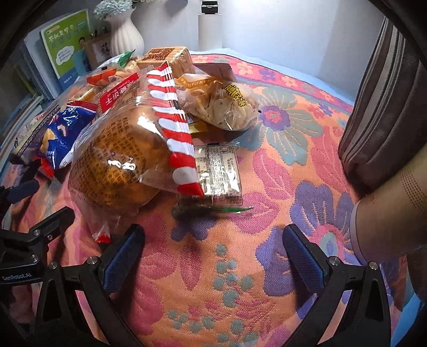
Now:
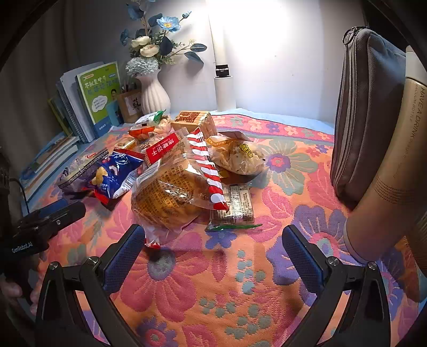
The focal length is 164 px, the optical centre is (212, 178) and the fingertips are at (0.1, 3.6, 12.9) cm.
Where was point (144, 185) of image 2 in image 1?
[79, 152]
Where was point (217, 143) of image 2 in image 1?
[192, 83]
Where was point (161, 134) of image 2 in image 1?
[125, 77]
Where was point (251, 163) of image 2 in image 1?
[242, 115]
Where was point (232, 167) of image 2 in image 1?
[212, 119]
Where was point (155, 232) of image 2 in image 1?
[104, 217]
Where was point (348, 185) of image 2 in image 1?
[362, 166]
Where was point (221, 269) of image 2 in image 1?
[193, 272]
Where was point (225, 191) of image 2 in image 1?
[201, 153]
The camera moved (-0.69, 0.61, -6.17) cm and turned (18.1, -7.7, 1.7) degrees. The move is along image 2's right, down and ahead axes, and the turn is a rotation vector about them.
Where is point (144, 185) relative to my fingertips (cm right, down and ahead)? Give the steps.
Match in image 1: (79, 152)
Lens distortion: too large to triangulate
Depth ≈ 15.3 cm
Right of the camera ≈ -6.8 cm
Down from the camera ≈ 0.7 cm
Offset = (right, down, depth) − fingertips = (-6.8, 0.7, 15.3) − (0.1, 3.6, 12.9) = (-6.9, -2.9, 2.4) cm
If I closed now, would that point be between the fingertips? no
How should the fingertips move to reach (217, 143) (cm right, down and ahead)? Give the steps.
Match in image 1: (192, 83)
Lens distortion: too large to triangulate
Depth ≈ 20.1 cm
Right of the camera = (x − centre x) × depth ÷ focal length = (217 − 212) × 20.1 ÷ 164 = 0.6 cm
Down from the camera = (y − centre y) × depth ÷ focal length = (143 − 178) × 20.1 ÷ 164 = -4.3 cm
Offset = (right, down, depth) − fingertips = (0.6, -4.3, 20.1) − (0.1, 3.6, 12.9) = (0.5, -7.9, 7.2) cm
If I closed now, would that point be between the fingertips? no
